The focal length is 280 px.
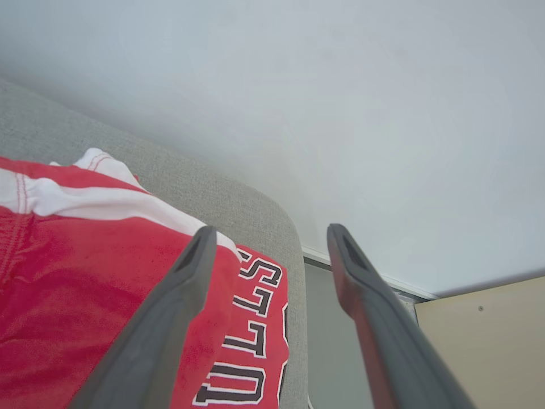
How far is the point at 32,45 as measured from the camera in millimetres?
330

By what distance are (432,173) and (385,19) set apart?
0.242 m

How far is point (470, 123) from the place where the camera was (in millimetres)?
365

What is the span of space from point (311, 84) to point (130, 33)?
209mm

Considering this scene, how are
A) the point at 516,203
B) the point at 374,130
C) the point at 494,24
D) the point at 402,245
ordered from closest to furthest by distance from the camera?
the point at 494,24 < the point at 374,130 < the point at 516,203 < the point at 402,245

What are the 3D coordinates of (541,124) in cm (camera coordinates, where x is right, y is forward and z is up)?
(36.0, 35.5, 10.8)

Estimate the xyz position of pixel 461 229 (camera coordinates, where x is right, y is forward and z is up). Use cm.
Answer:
(37.4, 53.0, -4.9)

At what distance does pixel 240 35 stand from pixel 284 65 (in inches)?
2.21

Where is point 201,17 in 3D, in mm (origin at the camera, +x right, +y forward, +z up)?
(-73, 302, 193)

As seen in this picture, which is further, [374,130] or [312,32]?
[374,130]

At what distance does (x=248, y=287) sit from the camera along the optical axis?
0.787 feet

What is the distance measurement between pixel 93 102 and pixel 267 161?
9.67 inches

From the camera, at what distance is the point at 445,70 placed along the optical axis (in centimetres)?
31.9

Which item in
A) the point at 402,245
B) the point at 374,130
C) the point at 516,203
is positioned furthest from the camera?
the point at 402,245

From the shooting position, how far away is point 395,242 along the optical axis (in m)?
0.568

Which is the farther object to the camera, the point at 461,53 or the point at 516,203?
the point at 516,203

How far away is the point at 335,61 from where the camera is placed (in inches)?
12.74

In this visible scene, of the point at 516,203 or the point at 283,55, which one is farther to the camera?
the point at 516,203

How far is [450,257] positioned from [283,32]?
578 millimetres

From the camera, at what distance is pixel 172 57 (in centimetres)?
33.3

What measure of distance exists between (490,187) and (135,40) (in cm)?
54.9

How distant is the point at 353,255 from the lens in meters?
0.091

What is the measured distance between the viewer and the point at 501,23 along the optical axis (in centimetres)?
27.9
